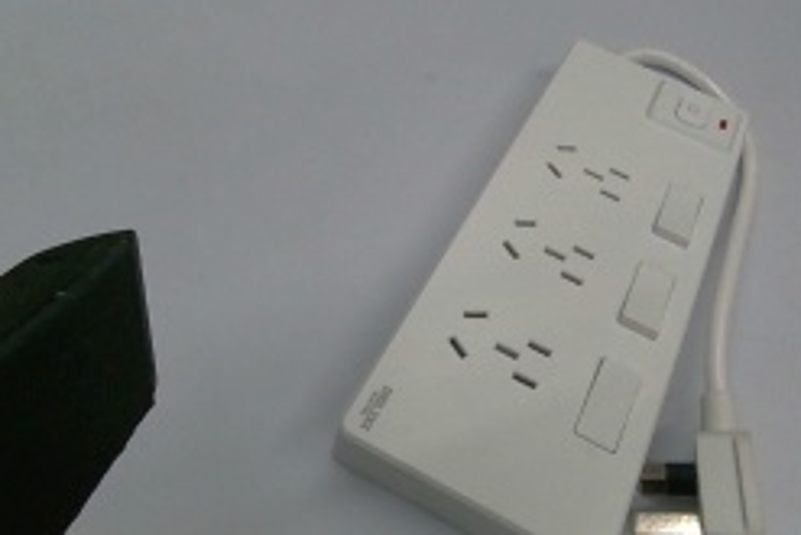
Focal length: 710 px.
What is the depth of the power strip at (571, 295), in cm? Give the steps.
Real size ≈ 8.4 cm
Edge pixels: (456, 236), (678, 351)
Apparent size = √((678 - 456)² + (351 - 236)²) = 250 px
Depth = focal length · real size / apparent size = 710 · 8.4 / 250 = 23.9 cm
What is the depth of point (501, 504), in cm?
19.8
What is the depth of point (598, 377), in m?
0.224
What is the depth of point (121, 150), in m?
0.276
